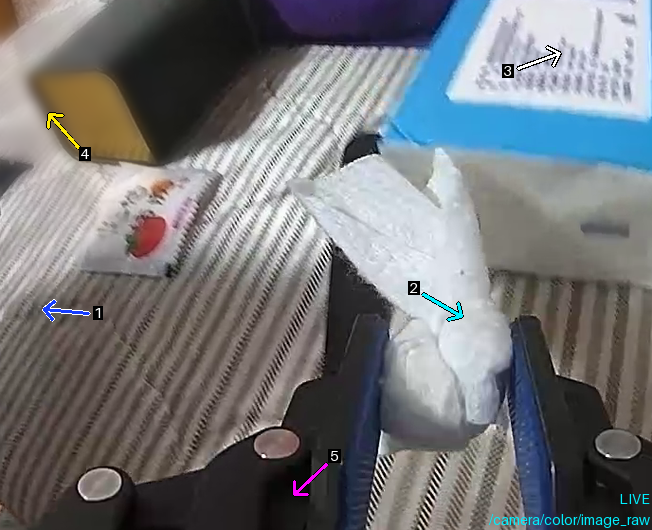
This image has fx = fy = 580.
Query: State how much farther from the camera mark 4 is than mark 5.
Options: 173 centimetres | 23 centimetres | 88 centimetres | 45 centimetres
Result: 23 centimetres
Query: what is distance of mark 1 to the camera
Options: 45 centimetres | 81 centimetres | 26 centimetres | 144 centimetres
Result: 26 centimetres
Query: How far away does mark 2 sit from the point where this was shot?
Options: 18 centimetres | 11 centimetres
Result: 11 centimetres
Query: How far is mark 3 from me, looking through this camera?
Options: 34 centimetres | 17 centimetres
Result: 17 centimetres
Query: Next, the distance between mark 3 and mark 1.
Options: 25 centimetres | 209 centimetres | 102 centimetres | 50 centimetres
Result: 25 centimetres
